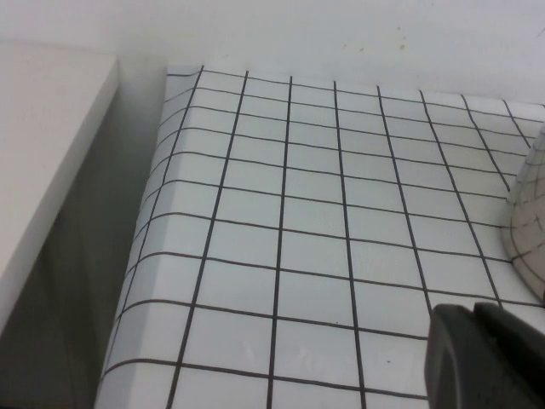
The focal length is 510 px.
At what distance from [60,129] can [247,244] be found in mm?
201

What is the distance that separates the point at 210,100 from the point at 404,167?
19.9 cm

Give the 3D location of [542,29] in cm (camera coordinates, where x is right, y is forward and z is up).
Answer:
(29.8, 56.3, 19.9)

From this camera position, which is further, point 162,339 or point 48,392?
point 48,392

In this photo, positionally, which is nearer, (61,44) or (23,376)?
(61,44)

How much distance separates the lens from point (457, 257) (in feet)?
1.248

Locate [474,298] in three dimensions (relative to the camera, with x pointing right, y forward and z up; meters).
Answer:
(0.139, 0.351, -0.059)

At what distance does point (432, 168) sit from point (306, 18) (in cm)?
20.8

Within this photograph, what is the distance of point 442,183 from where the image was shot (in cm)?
45.6

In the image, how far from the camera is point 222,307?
313 millimetres

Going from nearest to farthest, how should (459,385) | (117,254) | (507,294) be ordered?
(459,385), (507,294), (117,254)

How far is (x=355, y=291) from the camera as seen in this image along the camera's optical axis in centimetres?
33.9

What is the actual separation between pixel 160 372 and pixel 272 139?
0.843 feet

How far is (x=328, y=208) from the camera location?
40.4cm

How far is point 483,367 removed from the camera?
8.3cm

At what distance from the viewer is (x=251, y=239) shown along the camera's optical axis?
0.364m

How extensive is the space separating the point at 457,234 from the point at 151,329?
244 millimetres

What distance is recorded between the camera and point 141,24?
0.535 meters

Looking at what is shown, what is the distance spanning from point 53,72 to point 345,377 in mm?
409

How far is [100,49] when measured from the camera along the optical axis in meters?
0.551

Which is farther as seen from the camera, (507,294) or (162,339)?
(507,294)

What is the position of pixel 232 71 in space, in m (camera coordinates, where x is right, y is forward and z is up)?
(-0.040, 0.569, 0.155)

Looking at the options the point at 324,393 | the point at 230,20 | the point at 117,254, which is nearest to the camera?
the point at 324,393
